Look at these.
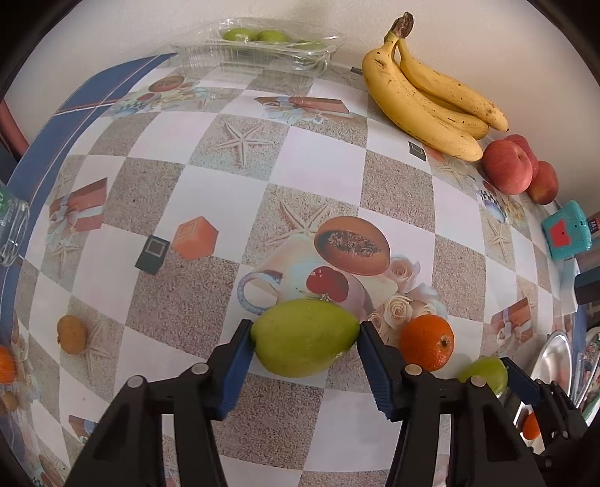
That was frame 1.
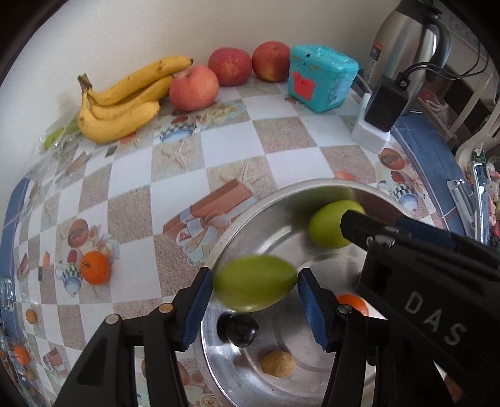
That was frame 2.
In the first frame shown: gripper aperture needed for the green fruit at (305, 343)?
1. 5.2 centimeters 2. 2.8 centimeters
1. 5.2 centimeters
